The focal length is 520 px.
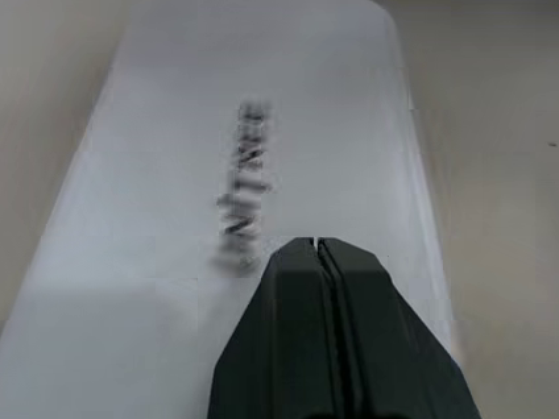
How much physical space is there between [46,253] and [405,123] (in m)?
0.087

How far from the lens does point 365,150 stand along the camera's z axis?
123 millimetres

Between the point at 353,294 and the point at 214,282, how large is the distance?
0.117ft

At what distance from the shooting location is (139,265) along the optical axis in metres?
0.102

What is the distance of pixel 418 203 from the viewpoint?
0.123 m

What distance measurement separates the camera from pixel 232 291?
0.096m

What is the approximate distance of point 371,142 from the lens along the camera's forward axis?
0.125 meters

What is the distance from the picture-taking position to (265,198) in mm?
109

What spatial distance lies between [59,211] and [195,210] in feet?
0.109

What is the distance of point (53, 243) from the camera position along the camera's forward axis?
113mm

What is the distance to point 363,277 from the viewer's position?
2.89 inches

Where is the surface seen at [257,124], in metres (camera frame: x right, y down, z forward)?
(-0.005, -0.020, 0.121)

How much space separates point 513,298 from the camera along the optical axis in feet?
0.415

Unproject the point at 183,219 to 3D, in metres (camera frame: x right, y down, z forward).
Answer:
(-0.020, 0.002, 0.107)

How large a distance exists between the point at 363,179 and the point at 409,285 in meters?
0.026

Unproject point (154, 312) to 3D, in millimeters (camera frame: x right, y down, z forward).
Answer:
(-23, 19, 96)

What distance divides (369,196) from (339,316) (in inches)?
2.08

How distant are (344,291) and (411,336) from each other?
11 millimetres
